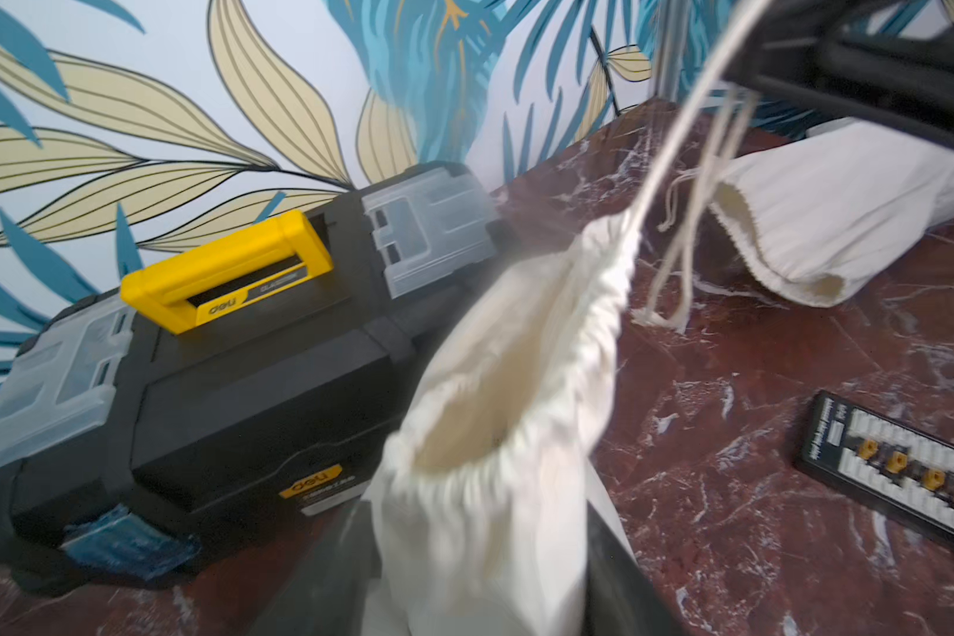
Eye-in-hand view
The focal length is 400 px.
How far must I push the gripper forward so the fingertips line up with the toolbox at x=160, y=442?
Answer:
about 11.6cm
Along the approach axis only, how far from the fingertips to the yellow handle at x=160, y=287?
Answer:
about 16.7cm
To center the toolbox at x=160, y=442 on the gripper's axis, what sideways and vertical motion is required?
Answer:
left by 18.7cm and down by 10.0cm
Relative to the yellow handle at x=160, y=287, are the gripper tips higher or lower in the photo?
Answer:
lower
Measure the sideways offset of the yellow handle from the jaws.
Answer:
left by 19.7cm
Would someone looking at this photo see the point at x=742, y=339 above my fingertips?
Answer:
yes
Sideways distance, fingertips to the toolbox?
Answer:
left by 18.7cm
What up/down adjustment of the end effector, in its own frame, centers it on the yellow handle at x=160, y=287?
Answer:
down by 2.6cm
